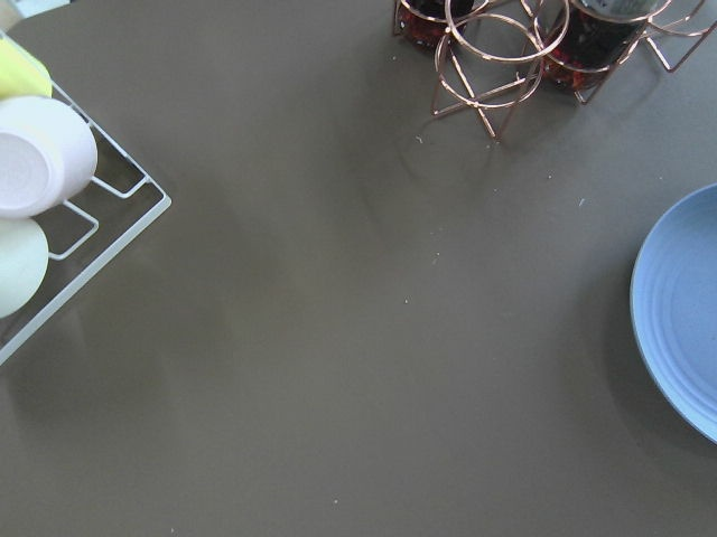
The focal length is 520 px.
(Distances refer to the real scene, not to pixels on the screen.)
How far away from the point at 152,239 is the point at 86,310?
0.259ft

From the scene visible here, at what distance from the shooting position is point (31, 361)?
16.70 inches

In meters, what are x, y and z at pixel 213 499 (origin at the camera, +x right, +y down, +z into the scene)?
(-0.111, 0.174, 0.397)

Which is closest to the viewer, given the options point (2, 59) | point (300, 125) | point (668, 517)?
point (2, 59)

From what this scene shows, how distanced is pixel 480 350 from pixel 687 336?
0.167 m

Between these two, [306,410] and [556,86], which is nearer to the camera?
[306,410]

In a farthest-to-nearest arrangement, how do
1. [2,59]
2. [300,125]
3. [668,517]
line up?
1. [300,125]
2. [668,517]
3. [2,59]

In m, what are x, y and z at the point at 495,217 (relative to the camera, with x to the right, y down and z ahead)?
(0.117, -0.046, 0.447)

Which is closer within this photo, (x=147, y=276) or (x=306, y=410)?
(x=306, y=410)

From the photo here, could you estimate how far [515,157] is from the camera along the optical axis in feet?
1.509

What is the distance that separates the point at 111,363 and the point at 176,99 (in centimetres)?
24.2

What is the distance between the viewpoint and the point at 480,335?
0.423 m

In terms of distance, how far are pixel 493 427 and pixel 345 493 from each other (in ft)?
0.408

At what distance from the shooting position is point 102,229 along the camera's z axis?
0.449 m

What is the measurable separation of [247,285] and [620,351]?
12.15 inches

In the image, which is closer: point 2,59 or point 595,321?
point 2,59

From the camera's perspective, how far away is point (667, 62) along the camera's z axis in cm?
48.0

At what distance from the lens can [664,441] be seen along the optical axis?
0.402 meters

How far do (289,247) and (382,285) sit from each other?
0.086m

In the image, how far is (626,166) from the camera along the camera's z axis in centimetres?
45.7

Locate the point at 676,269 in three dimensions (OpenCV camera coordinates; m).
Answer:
(0.261, -0.002, 0.428)

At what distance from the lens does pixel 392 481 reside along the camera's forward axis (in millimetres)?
397

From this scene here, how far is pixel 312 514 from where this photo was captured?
15.46 inches
